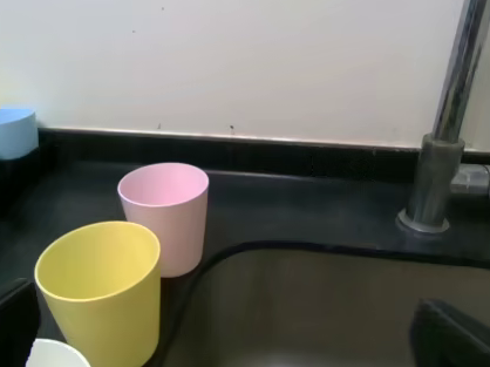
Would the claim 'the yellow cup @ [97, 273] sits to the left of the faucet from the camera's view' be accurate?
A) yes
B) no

A

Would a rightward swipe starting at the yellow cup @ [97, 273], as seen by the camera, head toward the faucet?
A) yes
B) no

A

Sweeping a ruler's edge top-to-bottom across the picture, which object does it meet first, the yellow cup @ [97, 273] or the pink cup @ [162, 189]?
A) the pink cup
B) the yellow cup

A

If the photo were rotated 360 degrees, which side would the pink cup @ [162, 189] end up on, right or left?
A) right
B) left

B

